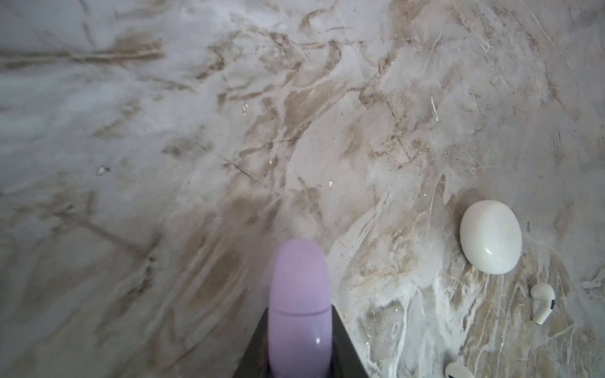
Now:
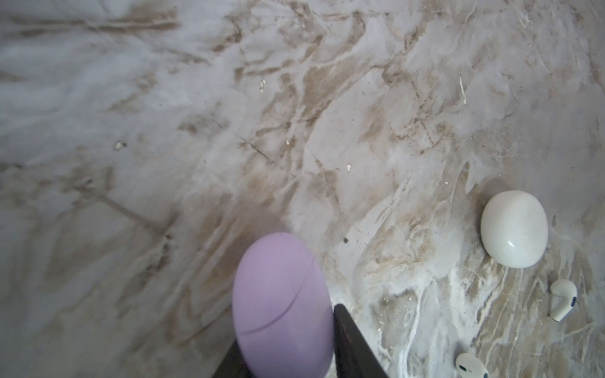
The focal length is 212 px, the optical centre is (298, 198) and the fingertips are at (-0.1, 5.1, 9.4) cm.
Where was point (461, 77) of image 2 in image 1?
[432, 97]
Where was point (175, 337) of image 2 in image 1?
[157, 363]
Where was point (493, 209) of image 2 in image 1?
[470, 219]
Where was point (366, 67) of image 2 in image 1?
[343, 90]
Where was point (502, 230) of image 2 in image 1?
[479, 238]
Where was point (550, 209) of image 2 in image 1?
[523, 217]
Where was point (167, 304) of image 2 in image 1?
[149, 328]
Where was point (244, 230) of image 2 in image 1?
[228, 249]
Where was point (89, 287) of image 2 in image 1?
[67, 315]
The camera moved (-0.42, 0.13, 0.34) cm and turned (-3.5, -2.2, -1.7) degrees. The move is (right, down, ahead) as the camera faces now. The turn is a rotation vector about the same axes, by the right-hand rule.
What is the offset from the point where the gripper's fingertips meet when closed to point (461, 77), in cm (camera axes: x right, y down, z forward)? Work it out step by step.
Same point in image 1: (432, 97)
Lens distortion: small
With the camera's turn undone = (432, 97) rotated by (3.5, 2.2, 1.7) degrees = (452, 82)
Shift in x = 452 - 461 = -9 px, too small to triangulate
Estimated depth: about 15.2 cm
Right of the camera: about 11.7 cm
Down from the camera: about -8.2 cm
From the fingertips = (right, down, depth) - fingertips = (11.7, -8.2, 15.2) - (-0.1, 5.1, 9.4) = (11.8, -13.3, 5.8) cm
Would the fingertips close on that exact spot? no
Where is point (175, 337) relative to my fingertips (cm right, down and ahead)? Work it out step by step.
Same point in image 1: (157, 363)
Lens distortion: small
With the camera's turn undone = (157, 363) rotated by (3.5, 2.2, 1.7) degrees = (170, 336)
Shift in x = 170 - 175 = -5 px, too small to triangulate
Estimated depth: about 8.6 cm
Right of the camera: about -5.0 cm
Down from the camera: about 5.2 cm
From the fingertips = (right, down, depth) - fingertips = (-5.0, 5.2, 8.6) - (-0.1, 5.1, 9.4) = (-4.9, 0.1, -0.8) cm
Would the fingertips close on that exact spot? maybe
